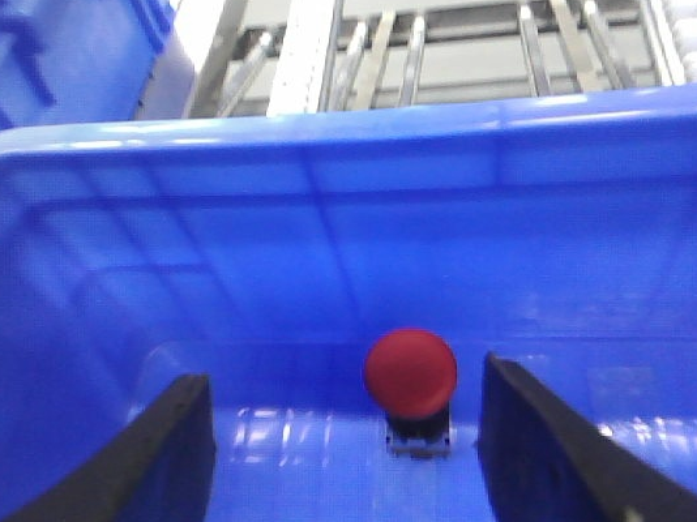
| remaining stroke from fingertips to the blue crate located at [567, 234] | 145 millimeters. |
| the dark red domed push button left or right of hand | Right. |
| the dark red domed push button depth value | 262 millimeters. |
| the blue crate located at [567, 234] left-right relation to gripper | Right. |
